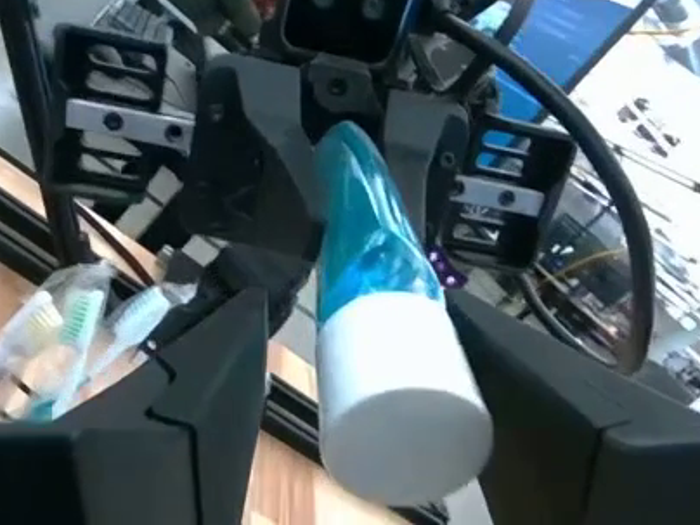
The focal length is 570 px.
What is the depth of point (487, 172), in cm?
21.6
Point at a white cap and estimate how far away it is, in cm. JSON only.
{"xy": [408, 428], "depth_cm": 7.2}
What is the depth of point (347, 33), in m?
0.207
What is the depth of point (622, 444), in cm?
5.5
